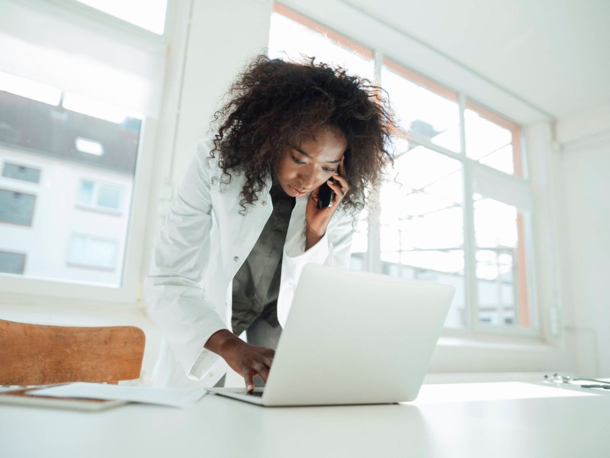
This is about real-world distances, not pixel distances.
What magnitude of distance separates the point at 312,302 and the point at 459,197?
368 cm

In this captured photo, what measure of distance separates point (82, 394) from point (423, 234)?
341cm

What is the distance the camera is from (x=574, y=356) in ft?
14.1

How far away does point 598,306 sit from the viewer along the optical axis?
4254 mm

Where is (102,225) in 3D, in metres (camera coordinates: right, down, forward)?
(-0.98, -0.02, 2.16)

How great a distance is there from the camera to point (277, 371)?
623mm

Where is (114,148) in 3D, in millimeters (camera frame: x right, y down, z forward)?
(-957, -404, 2244)

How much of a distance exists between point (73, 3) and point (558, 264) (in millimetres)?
4513

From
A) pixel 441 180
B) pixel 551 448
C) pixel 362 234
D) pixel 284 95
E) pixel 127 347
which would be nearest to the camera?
pixel 551 448

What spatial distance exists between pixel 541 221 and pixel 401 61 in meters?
2.21

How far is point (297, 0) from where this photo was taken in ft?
10.0

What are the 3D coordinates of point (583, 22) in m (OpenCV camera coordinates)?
(2.04, -1.51, 3.27)

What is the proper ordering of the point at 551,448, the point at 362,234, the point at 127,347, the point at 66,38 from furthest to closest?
the point at 362,234
the point at 66,38
the point at 127,347
the point at 551,448

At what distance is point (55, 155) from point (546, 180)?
438 centimetres

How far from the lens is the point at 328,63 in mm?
1391

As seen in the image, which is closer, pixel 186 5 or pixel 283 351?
pixel 283 351

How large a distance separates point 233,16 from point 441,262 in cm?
252

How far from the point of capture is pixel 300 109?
1207 millimetres

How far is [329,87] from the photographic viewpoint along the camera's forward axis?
1.27m

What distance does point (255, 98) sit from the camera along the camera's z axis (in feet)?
4.33

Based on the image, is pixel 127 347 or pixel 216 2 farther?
pixel 216 2

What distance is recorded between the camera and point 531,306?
4473mm

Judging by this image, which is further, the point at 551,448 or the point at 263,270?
the point at 263,270
